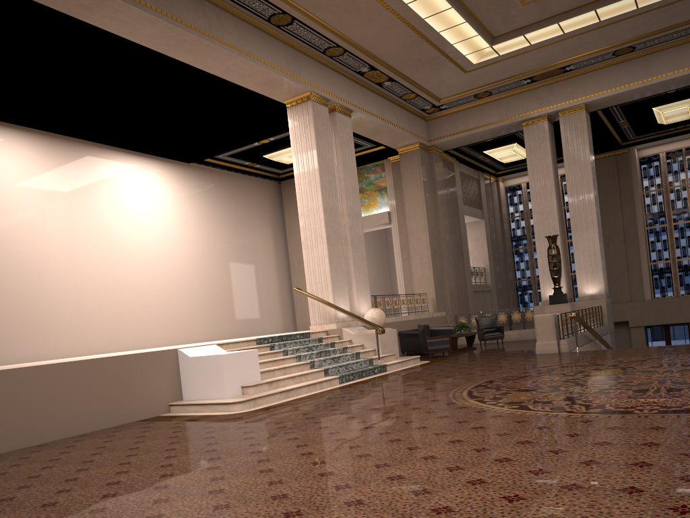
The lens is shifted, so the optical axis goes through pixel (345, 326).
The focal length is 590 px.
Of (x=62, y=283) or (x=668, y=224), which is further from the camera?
(x=668, y=224)

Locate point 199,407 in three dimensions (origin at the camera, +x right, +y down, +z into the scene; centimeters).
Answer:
(-215, 117, 873)

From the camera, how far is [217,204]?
61.4 feet

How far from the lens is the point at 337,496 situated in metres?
3.72

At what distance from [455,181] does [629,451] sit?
17.8 meters

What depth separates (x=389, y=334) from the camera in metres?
13.3

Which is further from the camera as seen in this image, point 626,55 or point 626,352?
point 626,55

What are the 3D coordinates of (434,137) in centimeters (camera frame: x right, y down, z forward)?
(280, -592, 1860)

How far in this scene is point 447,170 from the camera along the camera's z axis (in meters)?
20.0

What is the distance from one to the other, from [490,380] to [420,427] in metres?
3.52

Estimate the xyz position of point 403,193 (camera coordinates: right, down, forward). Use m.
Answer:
(1.84, -4.22, 18.71)

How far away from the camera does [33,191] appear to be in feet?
44.8

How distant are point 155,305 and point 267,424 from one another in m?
10.5

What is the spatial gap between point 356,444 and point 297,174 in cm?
981

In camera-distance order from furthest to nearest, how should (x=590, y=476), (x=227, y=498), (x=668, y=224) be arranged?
(x=668, y=224) > (x=227, y=498) > (x=590, y=476)

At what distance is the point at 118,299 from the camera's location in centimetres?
1531

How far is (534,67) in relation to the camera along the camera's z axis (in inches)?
624

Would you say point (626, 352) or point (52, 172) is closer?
point (626, 352)

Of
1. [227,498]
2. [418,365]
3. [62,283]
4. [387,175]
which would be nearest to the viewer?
[227,498]

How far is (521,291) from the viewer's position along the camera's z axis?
81.8ft

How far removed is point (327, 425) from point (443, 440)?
1.74 m

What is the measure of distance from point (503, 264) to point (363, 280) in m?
11.4

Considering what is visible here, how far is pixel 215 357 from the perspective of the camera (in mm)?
8868
